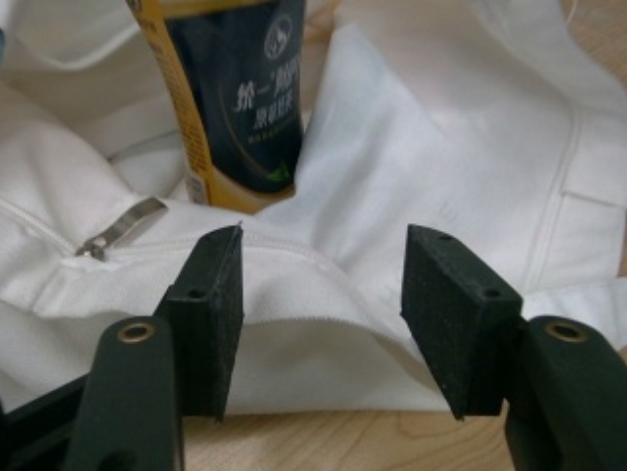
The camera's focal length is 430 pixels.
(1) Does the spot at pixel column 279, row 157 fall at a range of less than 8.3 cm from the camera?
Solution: Nope.
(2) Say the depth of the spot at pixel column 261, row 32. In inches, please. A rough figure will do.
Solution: 5 in.
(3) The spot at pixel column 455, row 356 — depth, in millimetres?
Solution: 81 mm.
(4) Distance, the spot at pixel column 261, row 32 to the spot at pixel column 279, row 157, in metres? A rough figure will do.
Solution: 0.05 m.
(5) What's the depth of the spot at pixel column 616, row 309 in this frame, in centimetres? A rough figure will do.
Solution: 17 cm.
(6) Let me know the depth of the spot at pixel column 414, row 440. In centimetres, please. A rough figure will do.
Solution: 15 cm.
